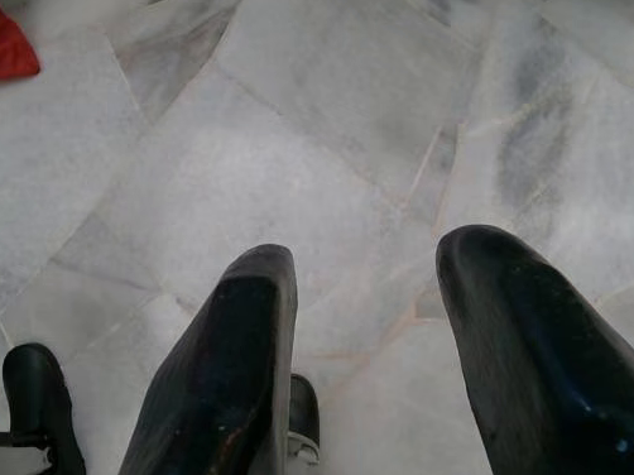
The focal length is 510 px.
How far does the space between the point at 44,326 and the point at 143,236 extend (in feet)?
0.55

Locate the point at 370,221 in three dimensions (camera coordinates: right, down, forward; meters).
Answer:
(0.066, -0.021, 0.653)

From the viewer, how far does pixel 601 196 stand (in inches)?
26.48

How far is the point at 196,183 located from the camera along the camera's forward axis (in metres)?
0.65

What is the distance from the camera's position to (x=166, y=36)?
67.2cm

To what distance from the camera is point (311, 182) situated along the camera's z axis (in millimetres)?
657

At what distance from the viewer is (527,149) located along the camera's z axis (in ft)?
2.21

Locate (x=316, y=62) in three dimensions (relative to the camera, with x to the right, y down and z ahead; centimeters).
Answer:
(-0.3, -23.4, 67.6)

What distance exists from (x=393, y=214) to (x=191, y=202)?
0.854 feet

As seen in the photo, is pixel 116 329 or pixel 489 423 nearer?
pixel 489 423

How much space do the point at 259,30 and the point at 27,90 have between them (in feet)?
1.06

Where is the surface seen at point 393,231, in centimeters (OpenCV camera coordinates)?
(9.5, -0.8, 65.3)

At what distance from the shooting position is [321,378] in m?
0.63

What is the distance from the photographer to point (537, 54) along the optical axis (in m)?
0.69

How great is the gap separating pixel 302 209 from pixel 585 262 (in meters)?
0.37

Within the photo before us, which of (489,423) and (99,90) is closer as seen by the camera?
(489,423)

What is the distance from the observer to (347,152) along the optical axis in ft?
2.18

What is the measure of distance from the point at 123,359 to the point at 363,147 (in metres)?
0.41

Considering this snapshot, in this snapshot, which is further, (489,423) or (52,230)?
(52,230)

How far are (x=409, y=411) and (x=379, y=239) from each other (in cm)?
21.4

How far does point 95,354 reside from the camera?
2.033ft
